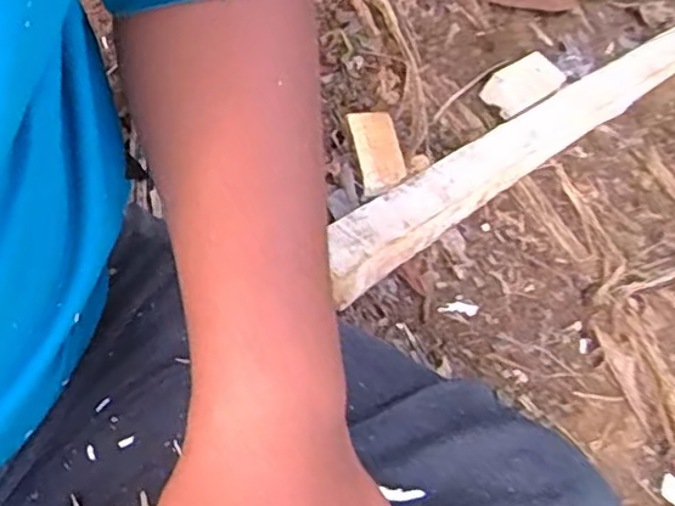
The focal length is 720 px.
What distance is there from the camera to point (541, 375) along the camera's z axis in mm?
723

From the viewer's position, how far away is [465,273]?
74.2 cm

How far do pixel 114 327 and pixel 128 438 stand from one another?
5.7cm

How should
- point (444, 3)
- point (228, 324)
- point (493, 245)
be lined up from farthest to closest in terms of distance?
point (444, 3) → point (493, 245) → point (228, 324)

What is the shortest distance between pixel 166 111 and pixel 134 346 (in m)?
0.139

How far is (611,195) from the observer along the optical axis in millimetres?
882

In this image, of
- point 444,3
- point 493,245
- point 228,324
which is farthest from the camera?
point 444,3

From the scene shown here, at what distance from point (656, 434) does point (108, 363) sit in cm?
57.5

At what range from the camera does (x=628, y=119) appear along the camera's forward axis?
96.9 cm

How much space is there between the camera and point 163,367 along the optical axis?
0.360 meters

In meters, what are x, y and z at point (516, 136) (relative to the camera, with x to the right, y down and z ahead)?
(0.178, -0.124, 0.828)

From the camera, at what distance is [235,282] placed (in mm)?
254

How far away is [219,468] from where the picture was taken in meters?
0.240

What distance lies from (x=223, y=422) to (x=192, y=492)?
25mm

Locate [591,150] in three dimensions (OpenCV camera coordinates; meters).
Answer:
(0.276, -0.118, 0.915)

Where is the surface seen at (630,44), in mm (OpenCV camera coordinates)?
(375, -281, 1085)

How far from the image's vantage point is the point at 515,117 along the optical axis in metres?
0.852

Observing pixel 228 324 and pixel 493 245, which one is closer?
pixel 228 324

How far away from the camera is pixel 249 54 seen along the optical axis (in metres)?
0.277

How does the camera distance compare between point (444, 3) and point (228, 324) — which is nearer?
point (228, 324)

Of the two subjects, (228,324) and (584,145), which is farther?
(584,145)

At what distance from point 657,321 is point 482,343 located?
210mm

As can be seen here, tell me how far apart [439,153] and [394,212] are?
139mm
